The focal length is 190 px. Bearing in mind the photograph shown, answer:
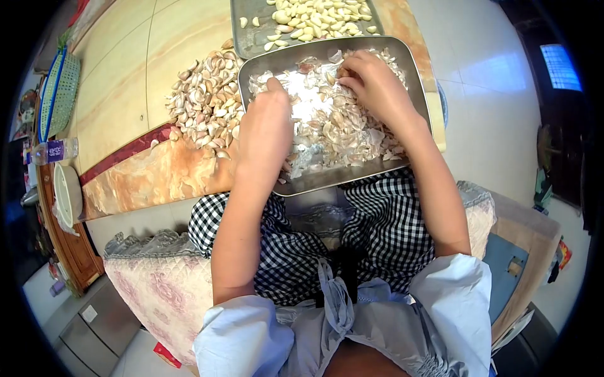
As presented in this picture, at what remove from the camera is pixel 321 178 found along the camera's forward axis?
11.71 inches

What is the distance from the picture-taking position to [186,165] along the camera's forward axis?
28.8cm

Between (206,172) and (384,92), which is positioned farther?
(206,172)

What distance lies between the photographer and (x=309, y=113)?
0.269m

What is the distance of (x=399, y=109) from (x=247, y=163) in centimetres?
17.5

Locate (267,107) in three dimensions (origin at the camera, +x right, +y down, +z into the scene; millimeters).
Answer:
(-35, -81, 184)

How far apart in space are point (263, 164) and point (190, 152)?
0.180 meters

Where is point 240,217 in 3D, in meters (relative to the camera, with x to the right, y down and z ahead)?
(-0.067, 0.035, 0.206)

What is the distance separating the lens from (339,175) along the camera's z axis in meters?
0.296

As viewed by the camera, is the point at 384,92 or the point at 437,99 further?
the point at 437,99

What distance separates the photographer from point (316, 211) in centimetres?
63.5

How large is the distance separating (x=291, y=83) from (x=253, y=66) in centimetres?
6.3

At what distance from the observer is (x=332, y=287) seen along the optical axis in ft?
0.902

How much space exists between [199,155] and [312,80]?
0.214 meters

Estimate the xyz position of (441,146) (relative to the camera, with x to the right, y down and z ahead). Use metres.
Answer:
(0.259, -0.074, 0.284)

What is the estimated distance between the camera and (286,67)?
24.7cm

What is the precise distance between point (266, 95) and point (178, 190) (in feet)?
0.785

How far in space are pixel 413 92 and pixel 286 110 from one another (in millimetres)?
206

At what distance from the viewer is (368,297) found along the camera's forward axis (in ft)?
1.111

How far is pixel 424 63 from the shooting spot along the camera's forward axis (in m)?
0.246
